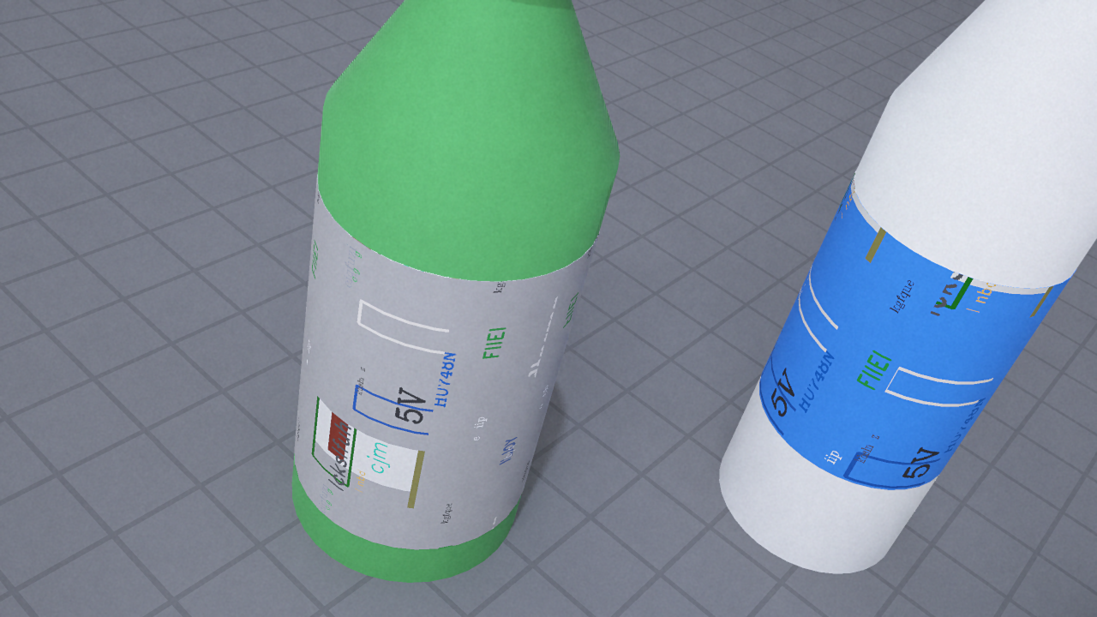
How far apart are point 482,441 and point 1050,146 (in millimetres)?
147

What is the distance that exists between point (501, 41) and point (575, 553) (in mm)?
163

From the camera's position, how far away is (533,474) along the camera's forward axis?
0.328 m

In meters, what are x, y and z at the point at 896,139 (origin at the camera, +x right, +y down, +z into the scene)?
(0.084, -0.041, 0.254)

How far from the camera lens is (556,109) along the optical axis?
213 millimetres

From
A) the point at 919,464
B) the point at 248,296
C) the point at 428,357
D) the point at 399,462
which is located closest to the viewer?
the point at 428,357

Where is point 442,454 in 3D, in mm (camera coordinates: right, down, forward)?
(-26, 36, 256)

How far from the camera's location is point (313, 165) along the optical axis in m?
0.433

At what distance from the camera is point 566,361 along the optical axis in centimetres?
37.3

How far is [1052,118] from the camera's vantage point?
0.756ft

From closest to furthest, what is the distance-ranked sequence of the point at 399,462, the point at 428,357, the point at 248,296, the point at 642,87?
1. the point at 428,357
2. the point at 399,462
3. the point at 248,296
4. the point at 642,87

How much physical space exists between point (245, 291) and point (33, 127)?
12.7 centimetres

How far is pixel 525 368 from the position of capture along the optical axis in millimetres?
247

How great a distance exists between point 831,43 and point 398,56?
0.503 meters

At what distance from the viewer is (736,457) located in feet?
1.083

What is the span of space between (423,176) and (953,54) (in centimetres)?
12.9

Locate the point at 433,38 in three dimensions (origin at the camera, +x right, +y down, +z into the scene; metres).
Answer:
(-0.023, -0.053, 0.207)

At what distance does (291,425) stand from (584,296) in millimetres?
130

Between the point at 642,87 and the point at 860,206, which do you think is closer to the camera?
the point at 860,206

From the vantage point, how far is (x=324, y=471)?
0.893 feet

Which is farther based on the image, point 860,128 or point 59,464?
point 860,128

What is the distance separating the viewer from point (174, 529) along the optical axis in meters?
0.286

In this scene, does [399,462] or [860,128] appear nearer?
[399,462]
